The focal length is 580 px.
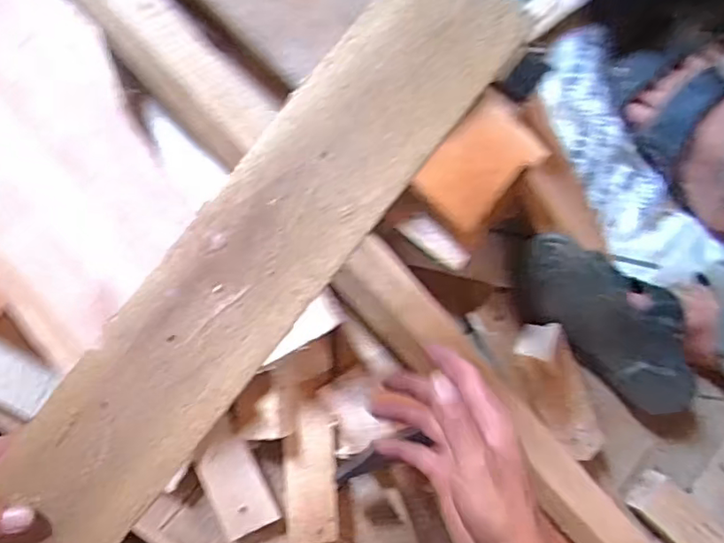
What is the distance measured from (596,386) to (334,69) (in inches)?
20.29

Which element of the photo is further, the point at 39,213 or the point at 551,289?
the point at 551,289

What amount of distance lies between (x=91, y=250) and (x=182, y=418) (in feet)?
0.716

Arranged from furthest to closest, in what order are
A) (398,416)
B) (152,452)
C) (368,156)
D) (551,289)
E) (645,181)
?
(645,181)
(551,289)
(398,416)
(368,156)
(152,452)

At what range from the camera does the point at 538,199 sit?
66.6 cm

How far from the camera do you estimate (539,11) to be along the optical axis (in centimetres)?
73.0

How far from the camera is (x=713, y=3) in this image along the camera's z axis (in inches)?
29.59

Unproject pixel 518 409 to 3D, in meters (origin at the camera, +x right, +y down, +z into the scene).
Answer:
(0.170, 0.156, 0.653)

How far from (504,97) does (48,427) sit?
19.71 inches

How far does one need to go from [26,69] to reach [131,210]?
14.1 cm

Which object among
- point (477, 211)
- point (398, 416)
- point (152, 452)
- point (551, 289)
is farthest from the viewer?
point (551, 289)

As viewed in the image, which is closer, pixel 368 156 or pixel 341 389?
pixel 368 156

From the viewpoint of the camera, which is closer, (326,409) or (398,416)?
(398,416)

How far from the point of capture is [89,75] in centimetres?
50.3

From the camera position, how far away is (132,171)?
499mm

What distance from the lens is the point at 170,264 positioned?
339mm

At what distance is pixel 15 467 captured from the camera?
31.3 centimetres

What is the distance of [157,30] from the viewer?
0.501 m

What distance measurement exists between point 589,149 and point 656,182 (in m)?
0.094

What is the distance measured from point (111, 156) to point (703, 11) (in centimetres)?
67.9

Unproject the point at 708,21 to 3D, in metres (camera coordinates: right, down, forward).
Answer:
(0.393, -0.282, 0.766)

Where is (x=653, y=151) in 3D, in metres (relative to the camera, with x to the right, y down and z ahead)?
(0.338, -0.135, 0.754)

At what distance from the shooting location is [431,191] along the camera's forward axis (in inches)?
22.64
